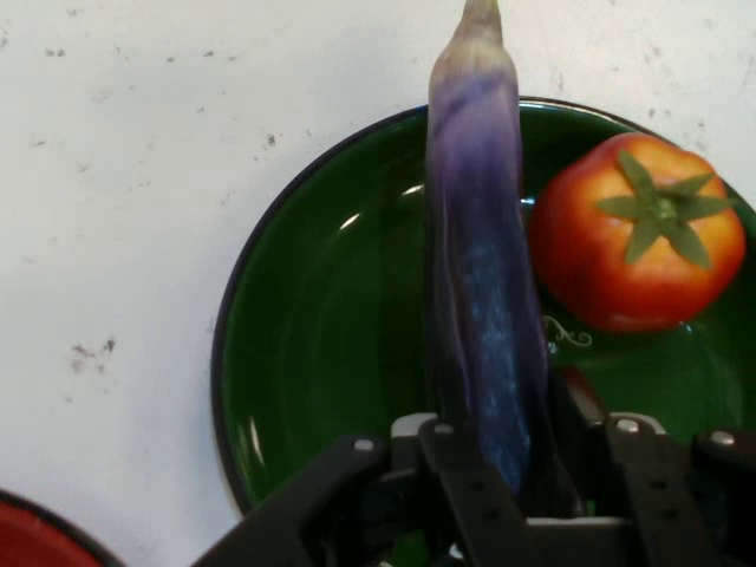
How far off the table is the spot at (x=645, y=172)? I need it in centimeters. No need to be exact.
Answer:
6cm
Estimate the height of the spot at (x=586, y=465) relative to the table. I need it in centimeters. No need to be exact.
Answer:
14cm
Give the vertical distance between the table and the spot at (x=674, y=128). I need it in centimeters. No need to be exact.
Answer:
0cm
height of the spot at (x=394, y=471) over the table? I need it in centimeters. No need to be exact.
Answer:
15cm
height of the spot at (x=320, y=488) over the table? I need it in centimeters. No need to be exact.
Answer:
16cm
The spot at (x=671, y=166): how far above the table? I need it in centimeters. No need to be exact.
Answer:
6cm
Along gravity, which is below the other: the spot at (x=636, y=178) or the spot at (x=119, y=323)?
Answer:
the spot at (x=119, y=323)
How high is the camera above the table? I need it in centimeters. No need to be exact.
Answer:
29cm
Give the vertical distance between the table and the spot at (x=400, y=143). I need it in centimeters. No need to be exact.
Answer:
3cm
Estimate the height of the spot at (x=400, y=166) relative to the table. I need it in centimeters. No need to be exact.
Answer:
2cm
